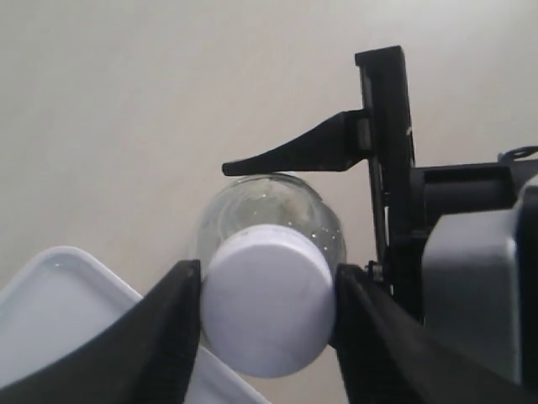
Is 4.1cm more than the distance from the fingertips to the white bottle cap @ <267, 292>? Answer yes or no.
yes
